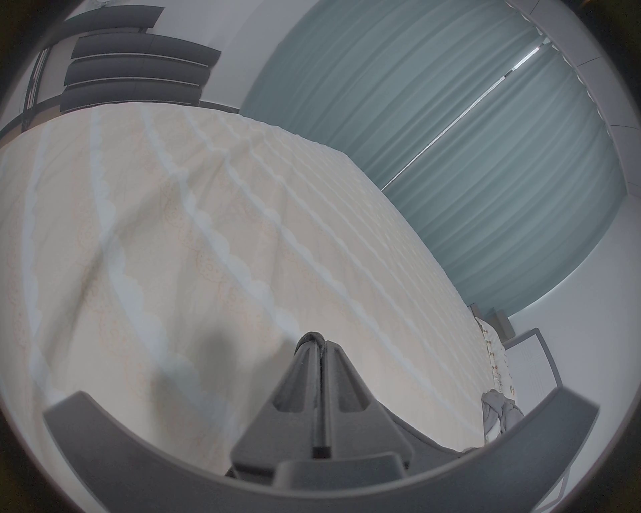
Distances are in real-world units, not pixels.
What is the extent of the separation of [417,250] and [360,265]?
0.53m

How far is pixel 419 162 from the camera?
3.282 feet

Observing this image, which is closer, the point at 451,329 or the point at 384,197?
the point at 451,329

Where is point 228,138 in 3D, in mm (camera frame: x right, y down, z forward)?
(-149, -193, 229)

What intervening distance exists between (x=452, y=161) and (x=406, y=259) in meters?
1.02

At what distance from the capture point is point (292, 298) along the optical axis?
5.78 inches

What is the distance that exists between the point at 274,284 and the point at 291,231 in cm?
7.7

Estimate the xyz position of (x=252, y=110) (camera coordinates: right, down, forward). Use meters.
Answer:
(-0.687, -1.496, 1.368)

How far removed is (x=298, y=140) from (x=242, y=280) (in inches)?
21.05

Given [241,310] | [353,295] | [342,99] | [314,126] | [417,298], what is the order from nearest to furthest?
[241,310] < [353,295] < [417,298] < [342,99] < [314,126]

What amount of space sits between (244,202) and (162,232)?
0.09 meters

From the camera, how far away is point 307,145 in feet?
1.70

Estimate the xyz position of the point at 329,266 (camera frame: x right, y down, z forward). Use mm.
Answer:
(11, 12, 205)

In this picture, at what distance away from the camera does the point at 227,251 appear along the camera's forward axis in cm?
13.1

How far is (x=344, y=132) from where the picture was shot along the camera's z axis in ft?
3.68

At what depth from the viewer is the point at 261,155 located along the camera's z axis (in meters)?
0.27

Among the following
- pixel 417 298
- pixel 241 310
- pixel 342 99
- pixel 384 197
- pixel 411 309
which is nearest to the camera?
pixel 241 310

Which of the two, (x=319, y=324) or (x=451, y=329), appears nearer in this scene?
(x=319, y=324)

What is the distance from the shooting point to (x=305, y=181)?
31.2cm

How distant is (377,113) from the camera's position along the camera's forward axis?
971mm

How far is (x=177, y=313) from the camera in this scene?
0.272 feet

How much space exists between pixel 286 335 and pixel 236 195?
0.15 metres

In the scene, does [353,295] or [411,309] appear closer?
[353,295]
